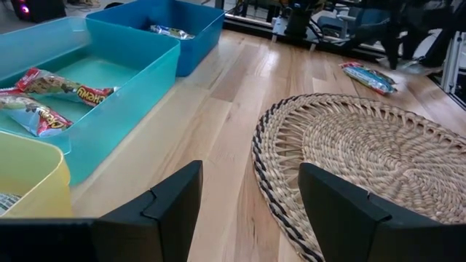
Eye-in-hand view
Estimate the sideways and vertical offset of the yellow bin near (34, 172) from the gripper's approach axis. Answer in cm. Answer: Go 15.9cm left and 3.1cm down.
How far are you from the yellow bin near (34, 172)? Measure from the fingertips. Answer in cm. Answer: 17.2cm, roughly.
